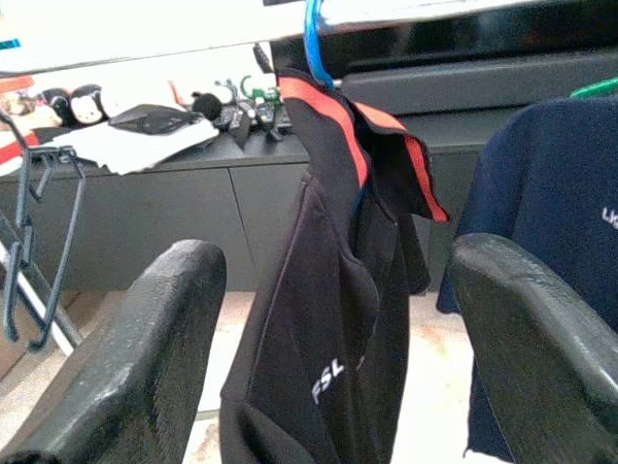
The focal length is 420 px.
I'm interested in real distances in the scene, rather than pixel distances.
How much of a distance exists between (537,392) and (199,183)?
816 mm

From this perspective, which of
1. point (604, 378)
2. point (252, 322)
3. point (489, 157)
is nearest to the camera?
point (604, 378)

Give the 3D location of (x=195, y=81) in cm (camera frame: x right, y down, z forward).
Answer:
(-31.2, -41.1, 114.4)

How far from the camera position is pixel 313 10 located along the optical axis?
229 mm

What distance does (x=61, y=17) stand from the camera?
1105 mm

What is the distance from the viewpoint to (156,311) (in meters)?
0.067

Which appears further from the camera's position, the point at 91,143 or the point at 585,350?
the point at 91,143

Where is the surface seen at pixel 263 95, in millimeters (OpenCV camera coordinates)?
(-117, -350, 1069)

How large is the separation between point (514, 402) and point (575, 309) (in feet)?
0.068

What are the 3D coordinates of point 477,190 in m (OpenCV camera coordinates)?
(0.191, -0.047, 0.468)

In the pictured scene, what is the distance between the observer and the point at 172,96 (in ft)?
3.569

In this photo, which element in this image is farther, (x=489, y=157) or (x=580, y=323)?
(x=489, y=157)

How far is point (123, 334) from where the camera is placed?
0.204 feet

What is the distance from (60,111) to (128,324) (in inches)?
52.48

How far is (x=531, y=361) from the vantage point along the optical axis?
2.66 inches

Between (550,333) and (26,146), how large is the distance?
0.555 metres

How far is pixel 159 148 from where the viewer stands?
0.831m

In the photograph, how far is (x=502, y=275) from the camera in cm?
7.8

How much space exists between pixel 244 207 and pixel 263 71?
423 mm

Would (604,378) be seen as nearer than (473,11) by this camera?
Yes

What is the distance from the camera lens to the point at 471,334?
0.090 m

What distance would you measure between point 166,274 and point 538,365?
0.214 feet

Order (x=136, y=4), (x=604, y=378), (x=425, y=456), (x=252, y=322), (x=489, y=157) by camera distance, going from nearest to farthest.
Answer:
(x=604, y=378), (x=252, y=322), (x=489, y=157), (x=425, y=456), (x=136, y=4)
